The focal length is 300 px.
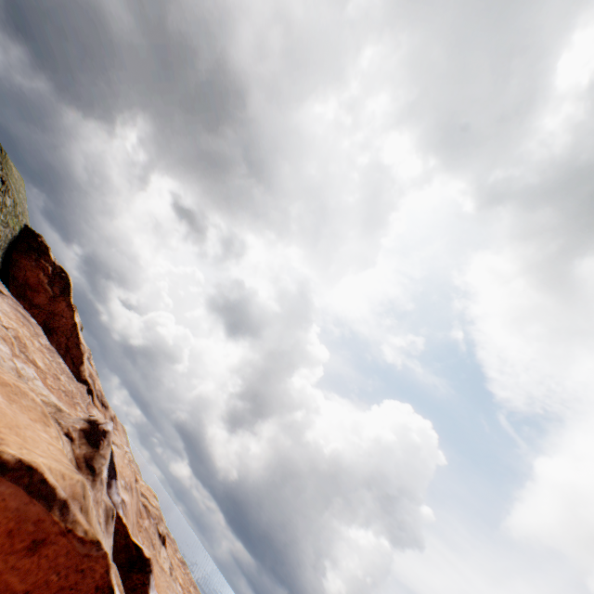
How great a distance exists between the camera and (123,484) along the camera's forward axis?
2936 cm

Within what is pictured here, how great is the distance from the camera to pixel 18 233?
4356 cm

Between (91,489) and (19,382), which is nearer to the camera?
(19,382)

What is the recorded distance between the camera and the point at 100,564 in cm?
890

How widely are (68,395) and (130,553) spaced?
14.8 meters

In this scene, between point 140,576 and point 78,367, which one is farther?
point 78,367

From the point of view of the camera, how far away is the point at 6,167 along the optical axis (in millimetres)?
43906

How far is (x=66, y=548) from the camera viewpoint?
804cm

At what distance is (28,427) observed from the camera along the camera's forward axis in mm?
9484

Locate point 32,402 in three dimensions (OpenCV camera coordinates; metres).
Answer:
(-10.16, 4.04, 11.39)

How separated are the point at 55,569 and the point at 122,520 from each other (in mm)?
23609

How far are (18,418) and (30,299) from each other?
43996 mm

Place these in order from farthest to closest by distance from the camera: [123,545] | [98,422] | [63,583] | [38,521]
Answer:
[123,545] → [98,422] → [63,583] → [38,521]

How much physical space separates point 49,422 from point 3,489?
229 inches

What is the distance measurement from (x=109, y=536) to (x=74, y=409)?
11567 millimetres

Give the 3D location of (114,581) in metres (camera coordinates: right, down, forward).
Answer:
(-5.91, 9.22, 9.62)

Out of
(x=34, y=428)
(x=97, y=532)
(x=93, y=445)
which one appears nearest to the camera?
(x=97, y=532)

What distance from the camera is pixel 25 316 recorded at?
101 ft

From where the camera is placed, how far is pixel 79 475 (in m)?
9.21

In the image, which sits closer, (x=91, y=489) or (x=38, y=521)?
(x=38, y=521)

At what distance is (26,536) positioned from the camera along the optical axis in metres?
7.22

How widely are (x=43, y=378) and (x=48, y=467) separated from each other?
23592 millimetres

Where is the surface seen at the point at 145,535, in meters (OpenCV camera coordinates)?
(-17.05, 26.86, 33.38)
